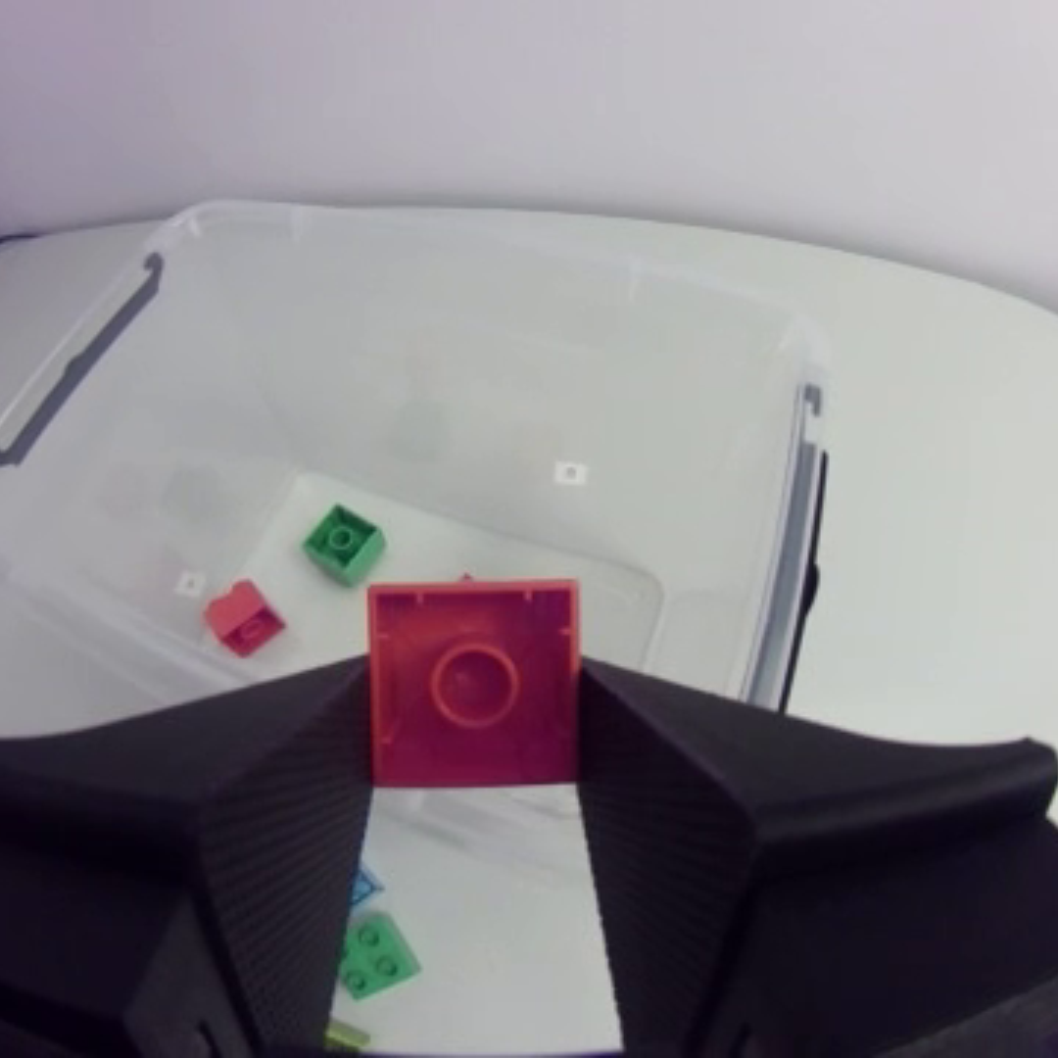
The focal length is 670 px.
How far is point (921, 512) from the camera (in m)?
0.347
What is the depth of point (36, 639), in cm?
35.5
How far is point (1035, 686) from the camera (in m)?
0.278
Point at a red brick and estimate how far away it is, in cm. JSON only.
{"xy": [471, 662], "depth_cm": 9.9}
